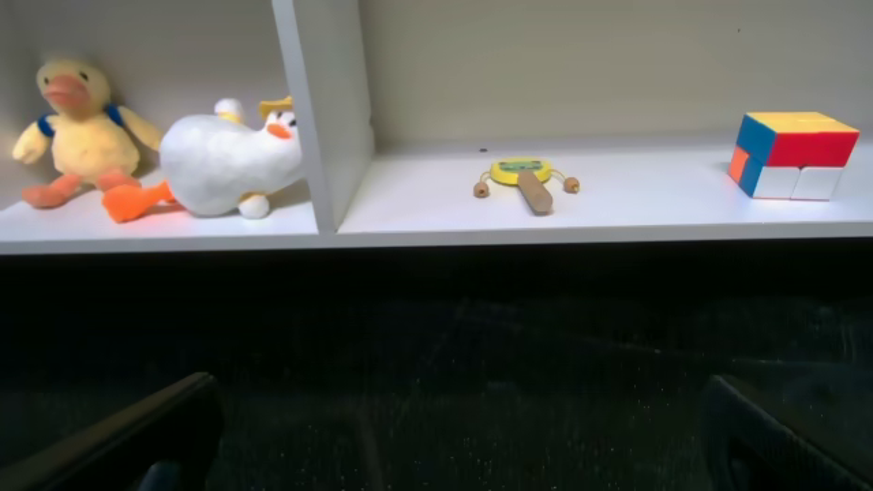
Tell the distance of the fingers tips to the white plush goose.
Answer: Approx. 27.9 cm
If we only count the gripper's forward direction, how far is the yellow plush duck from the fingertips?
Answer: Approx. 31.4 cm
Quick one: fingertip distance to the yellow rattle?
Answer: Approx. 27.8 cm
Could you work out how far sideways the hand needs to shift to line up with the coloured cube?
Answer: Right: 24.6 cm
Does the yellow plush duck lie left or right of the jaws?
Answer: Left
